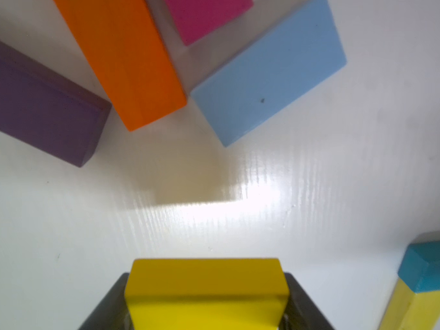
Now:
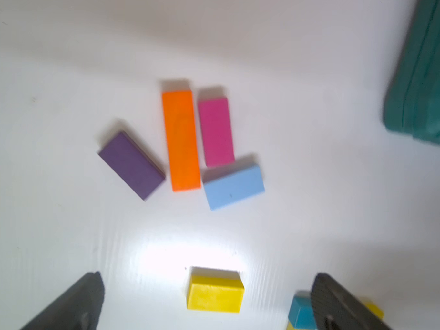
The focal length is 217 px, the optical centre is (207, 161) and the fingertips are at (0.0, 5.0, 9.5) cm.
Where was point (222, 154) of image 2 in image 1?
[219, 1]
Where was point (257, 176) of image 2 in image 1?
[323, 21]
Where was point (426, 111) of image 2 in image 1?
out of view
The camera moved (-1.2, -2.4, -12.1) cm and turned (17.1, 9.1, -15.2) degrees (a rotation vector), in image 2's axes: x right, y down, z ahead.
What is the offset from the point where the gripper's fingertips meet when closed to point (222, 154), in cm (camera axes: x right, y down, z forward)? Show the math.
In image 1: (219, 1)
Lens distortion: small
With the camera's turn undone = (219, 1) rotated by (-17.1, -9.1, 15.2) degrees = (213, 88)
Parallax in y = 88 − 154 = -66 px
Pixels from centre = 88 − 161 = -73 px
Depth = (focal length × move down − pixels from centre × move ahead) ÷ parallax = (217 × (-2.4) − (-73) × (-12.1)) ÷ (-66) = (-520.8 − 883.3) ÷ (-66) = -1404.1 ÷ (-66) = 21.3 cm
Right of the camera = (x − centre x) × depth ÷ focal length = (222 − 207) × 21.3 ÷ 217 = 1.5 cm
Down from the camera = (y − centre y) × depth ÷ focal length = (154 − 161) × 21.3 ÷ 217 = -0.7 cm
From the fingertips = (right, down, depth) − fingertips = (1.5, -0.7, 21.3) − (0.0, 5.0, 9.5) = (1.5, -5.7, 11.8) cm
Between the fingers? no
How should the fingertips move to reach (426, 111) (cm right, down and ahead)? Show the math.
In image 1: out of view, so can't triangulate
Depth ≈ 19.6 cm
Right of the camera ≈ 19.9 cm
Down from the camera ≈ -4.2 cm
From the fingertips = (right, down, depth) − fingertips = (19.9, -4.2, 19.6) − (0.0, 5.0, 9.5) = (19.9, -9.2, 10.1) cm
Between the fingers? no
